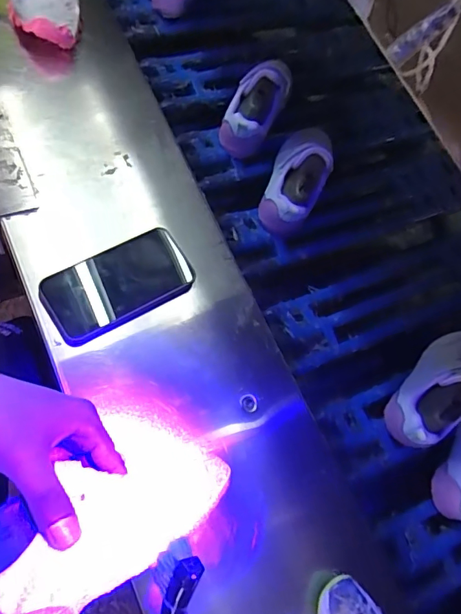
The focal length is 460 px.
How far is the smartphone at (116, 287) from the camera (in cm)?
50.2
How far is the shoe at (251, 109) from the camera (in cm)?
63.3
